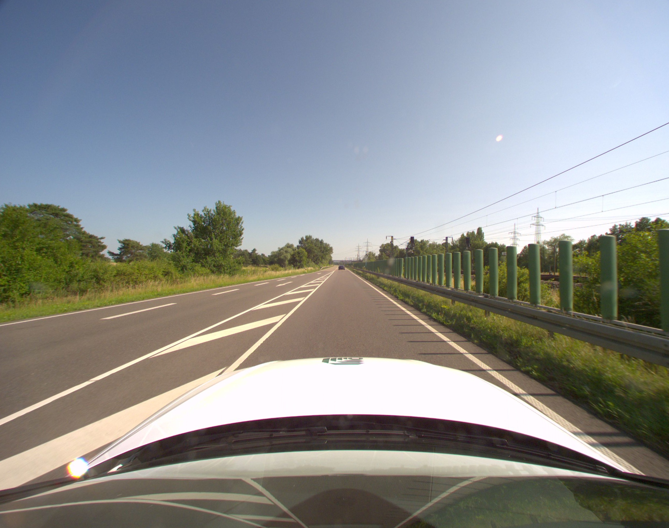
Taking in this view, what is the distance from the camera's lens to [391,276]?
1696cm

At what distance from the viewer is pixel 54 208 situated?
46.0 m

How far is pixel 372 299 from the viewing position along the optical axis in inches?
417

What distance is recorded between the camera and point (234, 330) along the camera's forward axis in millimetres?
5870

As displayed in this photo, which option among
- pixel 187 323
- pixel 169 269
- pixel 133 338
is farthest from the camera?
pixel 169 269

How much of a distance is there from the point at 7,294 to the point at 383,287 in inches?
645

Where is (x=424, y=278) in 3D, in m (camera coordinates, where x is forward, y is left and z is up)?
(11.56, -3.95, -0.73)

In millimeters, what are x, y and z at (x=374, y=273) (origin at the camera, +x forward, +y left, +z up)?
(26074, -3728, -1150)

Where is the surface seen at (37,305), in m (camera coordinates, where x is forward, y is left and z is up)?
(9.64, 11.64, -1.65)

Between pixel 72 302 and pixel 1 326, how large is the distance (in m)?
4.91

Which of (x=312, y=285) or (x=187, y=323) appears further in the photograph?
(x=312, y=285)

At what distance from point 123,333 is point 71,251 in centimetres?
1039

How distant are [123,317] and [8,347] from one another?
303cm

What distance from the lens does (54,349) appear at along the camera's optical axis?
4.70 m

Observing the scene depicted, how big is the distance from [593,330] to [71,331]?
33.9ft

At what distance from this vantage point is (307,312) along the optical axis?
8039 mm

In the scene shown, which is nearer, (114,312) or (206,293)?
(114,312)

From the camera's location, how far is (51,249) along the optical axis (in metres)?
11.4

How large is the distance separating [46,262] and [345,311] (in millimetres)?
13573

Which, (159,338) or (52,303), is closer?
(159,338)

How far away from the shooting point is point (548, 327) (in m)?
4.18

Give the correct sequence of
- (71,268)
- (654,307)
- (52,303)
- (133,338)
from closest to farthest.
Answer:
(654,307), (133,338), (52,303), (71,268)

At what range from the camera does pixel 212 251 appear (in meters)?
24.4
